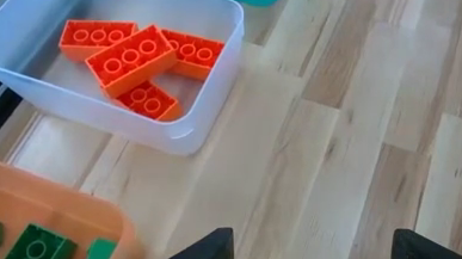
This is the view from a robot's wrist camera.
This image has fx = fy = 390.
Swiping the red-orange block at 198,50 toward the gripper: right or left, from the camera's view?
right
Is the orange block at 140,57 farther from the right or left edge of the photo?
right
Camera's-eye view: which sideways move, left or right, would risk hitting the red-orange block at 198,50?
left
